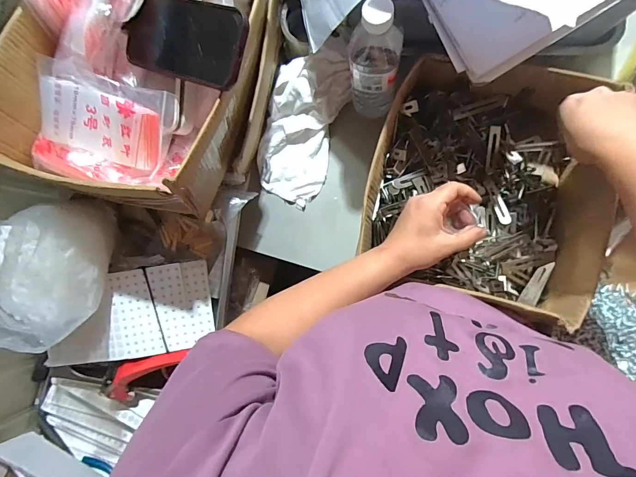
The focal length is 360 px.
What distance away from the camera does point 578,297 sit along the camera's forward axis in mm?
431

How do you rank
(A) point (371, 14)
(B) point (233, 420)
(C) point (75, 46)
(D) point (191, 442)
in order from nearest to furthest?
(D) point (191, 442) < (B) point (233, 420) < (A) point (371, 14) < (C) point (75, 46)

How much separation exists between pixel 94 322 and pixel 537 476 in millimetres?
552

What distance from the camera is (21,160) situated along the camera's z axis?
17.92 inches

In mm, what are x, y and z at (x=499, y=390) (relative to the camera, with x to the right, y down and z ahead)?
(121, 101, 241)

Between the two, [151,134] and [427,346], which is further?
[151,134]

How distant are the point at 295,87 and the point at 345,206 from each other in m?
0.200

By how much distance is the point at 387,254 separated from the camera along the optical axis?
1.327 feet

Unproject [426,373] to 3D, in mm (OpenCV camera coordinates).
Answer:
(72, 90, 242)

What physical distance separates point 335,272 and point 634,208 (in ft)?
0.959

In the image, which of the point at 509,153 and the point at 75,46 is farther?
the point at 509,153

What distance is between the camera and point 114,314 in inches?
20.04

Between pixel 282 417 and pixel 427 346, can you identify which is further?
pixel 427 346

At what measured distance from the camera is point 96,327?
1.708ft

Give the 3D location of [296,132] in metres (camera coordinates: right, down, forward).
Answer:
(-0.034, -0.171, 0.575)

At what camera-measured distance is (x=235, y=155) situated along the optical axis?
48.3 cm

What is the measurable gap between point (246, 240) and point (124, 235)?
0.596 ft

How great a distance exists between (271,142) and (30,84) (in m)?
0.321

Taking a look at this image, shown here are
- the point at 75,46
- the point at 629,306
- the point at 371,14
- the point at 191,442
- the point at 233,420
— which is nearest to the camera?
the point at 191,442

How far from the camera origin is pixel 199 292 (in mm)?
536

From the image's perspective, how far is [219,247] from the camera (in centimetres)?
55.2

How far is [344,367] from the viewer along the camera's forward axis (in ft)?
0.753

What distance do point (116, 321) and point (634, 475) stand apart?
0.557m
